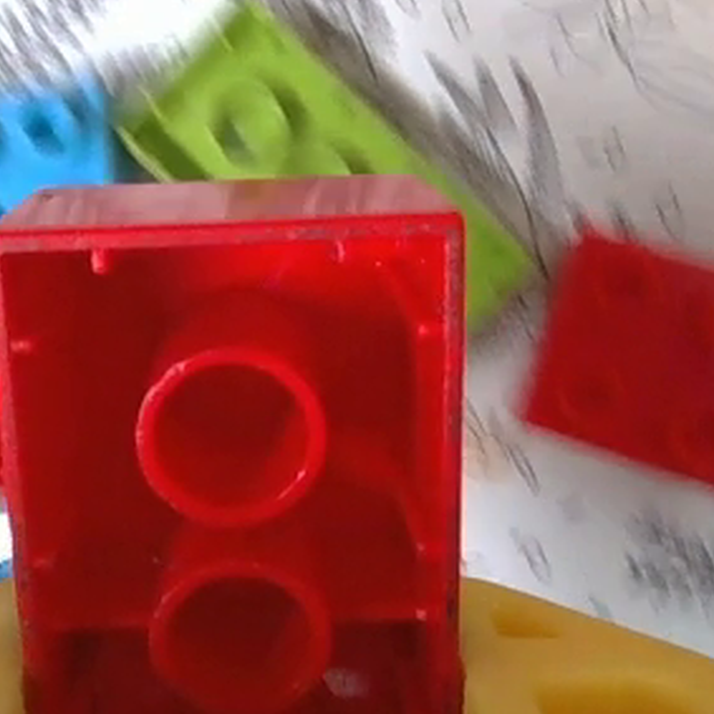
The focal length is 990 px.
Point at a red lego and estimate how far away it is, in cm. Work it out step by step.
Position in the image: (659, 349)
Edge pixels: (627, 456), (687, 261)
Span in the image = √((687 − 627)² + (456 − 261)²) = 204 px
Actual span ≈ 3.0 cm
Distance = focal length × actual span / span in the image = 990 × 3.0 / 204 = 14.6 cm
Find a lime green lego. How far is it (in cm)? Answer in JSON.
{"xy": [256, 109], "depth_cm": 16.4}
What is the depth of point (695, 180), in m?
0.16
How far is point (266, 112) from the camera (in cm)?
16.4
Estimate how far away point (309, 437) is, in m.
0.07
